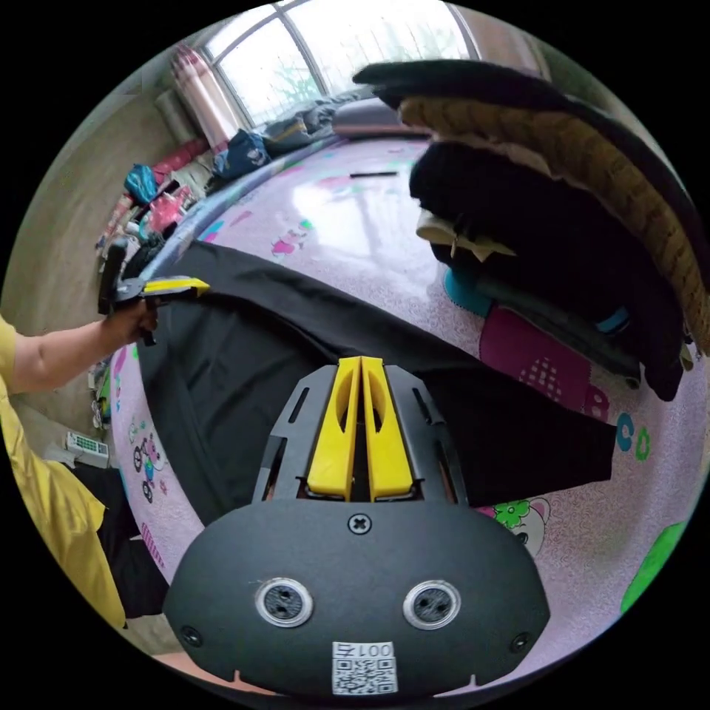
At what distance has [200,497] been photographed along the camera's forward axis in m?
0.199

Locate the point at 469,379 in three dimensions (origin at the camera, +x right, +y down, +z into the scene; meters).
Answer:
(0.104, 0.017, 0.179)

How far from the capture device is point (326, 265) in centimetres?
29.2

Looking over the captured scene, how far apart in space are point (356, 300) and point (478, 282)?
14.2 centimetres

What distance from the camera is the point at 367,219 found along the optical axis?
1.066ft

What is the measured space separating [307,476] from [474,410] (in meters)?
0.163

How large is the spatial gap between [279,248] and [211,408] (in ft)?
1.020

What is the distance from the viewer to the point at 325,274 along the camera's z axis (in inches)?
11.18

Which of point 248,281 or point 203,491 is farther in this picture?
point 248,281

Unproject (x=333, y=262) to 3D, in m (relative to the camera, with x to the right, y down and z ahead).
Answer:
(-0.038, -0.150, 0.292)

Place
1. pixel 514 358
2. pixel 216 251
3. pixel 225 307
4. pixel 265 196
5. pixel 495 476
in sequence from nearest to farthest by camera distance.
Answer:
pixel 495 476
pixel 514 358
pixel 225 307
pixel 216 251
pixel 265 196

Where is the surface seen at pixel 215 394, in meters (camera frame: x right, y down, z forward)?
(-0.207, 0.047, 0.258)

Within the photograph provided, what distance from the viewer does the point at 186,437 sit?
0.242 metres

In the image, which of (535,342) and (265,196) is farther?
(265,196)

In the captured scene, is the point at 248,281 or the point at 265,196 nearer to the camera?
the point at 248,281

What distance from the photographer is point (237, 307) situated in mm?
316

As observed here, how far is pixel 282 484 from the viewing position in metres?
0.057

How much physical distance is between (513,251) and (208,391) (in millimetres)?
401

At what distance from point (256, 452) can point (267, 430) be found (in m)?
0.030

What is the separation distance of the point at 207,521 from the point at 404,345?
34.1 centimetres

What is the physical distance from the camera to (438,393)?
0.184m

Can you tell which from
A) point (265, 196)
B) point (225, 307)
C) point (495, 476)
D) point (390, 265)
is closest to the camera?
point (495, 476)

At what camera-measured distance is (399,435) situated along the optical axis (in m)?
0.074
